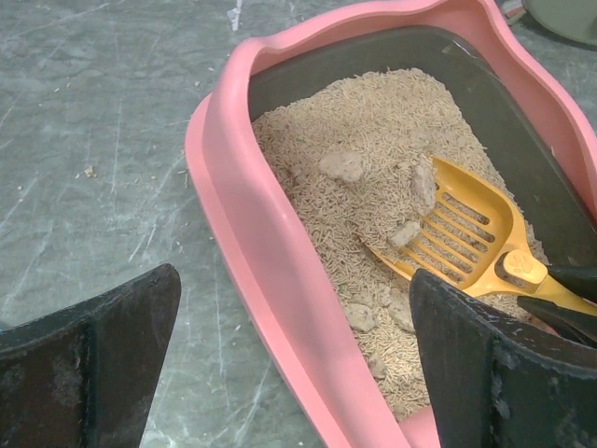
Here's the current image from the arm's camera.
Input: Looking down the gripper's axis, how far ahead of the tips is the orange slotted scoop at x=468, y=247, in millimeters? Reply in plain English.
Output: The forward distance from the fingertips along the gripper's axis to the orange slotted scoop at x=468, y=247 is 115mm.
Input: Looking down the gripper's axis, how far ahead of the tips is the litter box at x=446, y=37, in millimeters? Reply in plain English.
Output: The forward distance from the fingertips along the gripper's axis to the litter box at x=446, y=37 is 264mm.
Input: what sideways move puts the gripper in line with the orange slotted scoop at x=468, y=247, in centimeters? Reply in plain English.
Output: The off-center distance of the orange slotted scoop at x=468, y=247 from the gripper centerline is 13.5cm right.
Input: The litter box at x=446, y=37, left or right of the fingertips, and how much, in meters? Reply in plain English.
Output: Seen from the wrist camera, the litter box at x=446, y=37 is offset from the fingertips by 0.121m right.
